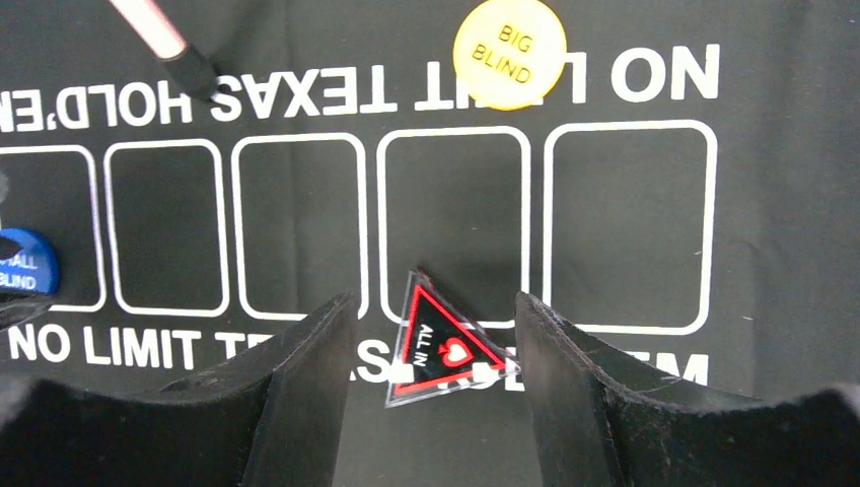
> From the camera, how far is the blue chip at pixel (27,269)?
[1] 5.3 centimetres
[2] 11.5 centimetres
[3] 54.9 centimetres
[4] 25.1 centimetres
4
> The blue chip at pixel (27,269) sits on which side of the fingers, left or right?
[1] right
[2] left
2
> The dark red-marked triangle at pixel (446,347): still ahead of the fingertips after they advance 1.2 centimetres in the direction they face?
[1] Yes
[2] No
1
